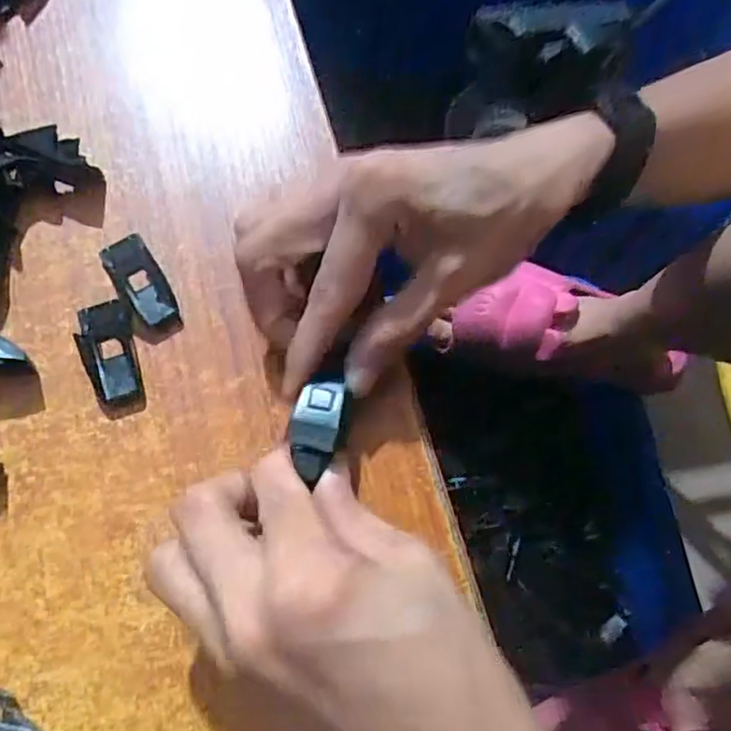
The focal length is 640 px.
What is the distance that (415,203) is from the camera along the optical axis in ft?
0.675

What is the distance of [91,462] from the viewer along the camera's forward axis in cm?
23.7

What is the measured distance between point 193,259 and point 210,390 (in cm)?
5.8

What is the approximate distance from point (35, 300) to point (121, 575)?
0.384 ft

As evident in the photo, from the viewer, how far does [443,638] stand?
162 millimetres

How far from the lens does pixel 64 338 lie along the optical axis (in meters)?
0.252

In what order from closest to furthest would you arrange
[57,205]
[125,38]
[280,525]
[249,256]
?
[280,525]
[249,256]
[57,205]
[125,38]

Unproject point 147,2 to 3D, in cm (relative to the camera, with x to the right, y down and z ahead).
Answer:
(-10.8, -17.9, 31.2)

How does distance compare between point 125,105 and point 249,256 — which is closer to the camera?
point 249,256

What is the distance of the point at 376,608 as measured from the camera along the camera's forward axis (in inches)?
6.36

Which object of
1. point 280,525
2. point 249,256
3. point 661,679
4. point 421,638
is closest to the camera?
point 421,638

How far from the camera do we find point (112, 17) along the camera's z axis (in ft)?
1.009

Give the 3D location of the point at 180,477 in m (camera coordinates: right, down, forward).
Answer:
(-0.069, 0.042, 0.236)

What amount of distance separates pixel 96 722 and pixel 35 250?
0.183 m

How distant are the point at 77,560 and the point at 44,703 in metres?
0.047

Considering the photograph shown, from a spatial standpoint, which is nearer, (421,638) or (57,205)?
(421,638)

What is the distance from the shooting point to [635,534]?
1.942 feet

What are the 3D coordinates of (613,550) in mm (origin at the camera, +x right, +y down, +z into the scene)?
(227, 169, 590)

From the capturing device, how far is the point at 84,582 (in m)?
0.223

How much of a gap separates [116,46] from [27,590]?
0.807 feet

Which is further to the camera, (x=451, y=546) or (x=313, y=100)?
(x=313, y=100)

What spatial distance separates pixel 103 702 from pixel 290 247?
169mm

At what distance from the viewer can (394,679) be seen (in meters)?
0.157
